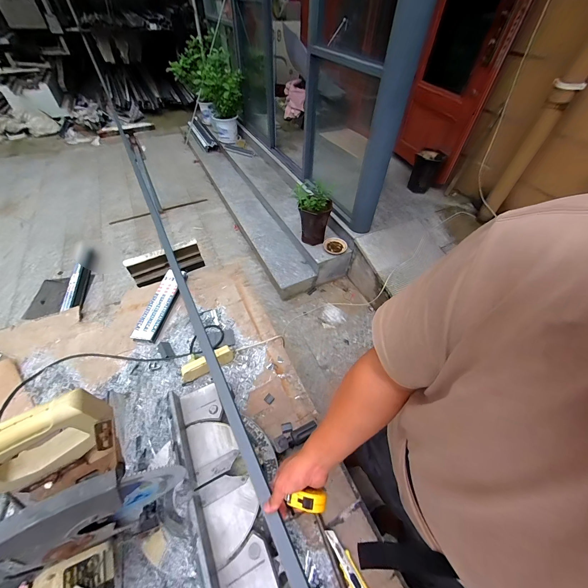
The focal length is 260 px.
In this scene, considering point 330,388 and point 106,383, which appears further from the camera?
point 330,388

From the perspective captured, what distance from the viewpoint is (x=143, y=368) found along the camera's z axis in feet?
2.845

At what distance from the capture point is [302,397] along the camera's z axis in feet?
2.739

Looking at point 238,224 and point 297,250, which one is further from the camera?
point 238,224

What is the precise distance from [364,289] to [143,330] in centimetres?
143.9

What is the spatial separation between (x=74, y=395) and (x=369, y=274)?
5.514 feet

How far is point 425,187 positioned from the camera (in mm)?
2360

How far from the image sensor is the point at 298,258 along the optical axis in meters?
2.055

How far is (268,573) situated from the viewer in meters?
0.536

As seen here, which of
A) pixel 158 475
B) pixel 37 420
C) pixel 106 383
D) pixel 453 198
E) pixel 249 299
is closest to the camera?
pixel 37 420

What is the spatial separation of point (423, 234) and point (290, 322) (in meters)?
1.234

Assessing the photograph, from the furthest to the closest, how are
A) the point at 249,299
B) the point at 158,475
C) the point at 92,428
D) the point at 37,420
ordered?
the point at 249,299
the point at 158,475
the point at 92,428
the point at 37,420

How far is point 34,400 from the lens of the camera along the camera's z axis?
79.7 centimetres

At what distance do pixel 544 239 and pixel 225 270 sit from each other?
3.720 ft

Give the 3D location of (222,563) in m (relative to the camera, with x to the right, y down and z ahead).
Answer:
(-0.148, 0.561, 0.545)

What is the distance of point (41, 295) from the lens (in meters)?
1.888

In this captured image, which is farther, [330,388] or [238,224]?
[238,224]

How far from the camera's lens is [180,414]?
728mm

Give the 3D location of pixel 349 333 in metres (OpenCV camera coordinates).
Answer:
(0.382, 0.269, 1.799)

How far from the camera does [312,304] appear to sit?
1.948 m

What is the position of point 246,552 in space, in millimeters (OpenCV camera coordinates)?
(-101, 550, 556)

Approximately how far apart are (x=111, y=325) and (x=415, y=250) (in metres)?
1.908

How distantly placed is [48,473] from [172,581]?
402 mm
